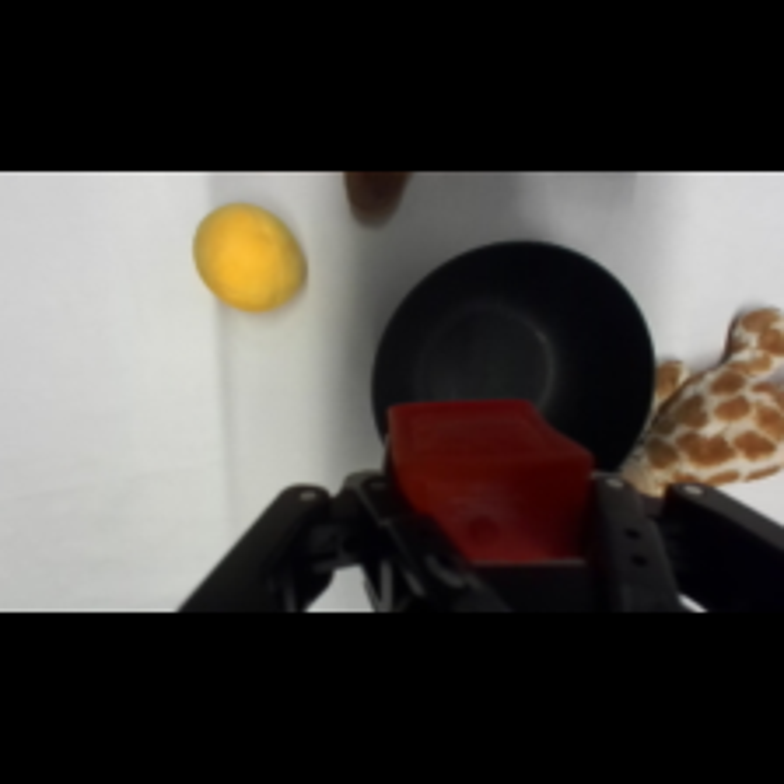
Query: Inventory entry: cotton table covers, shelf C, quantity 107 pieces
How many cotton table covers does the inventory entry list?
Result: The entry lists 107 pieces.
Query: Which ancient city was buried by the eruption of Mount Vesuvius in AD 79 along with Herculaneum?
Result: Pompeii was buried by that eruption.
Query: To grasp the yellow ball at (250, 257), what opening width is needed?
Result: Maybe 6.0 cm.
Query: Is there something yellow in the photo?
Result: Yes, there is a yellow rounded object on the left side.
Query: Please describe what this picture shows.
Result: A black robot gripper holds a red block near a round black bowl on a white surface, with a yellow rounded object to the left, a brown-spotted plush toy to the right and part of a dark brown object at the top.
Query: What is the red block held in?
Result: The black gripper
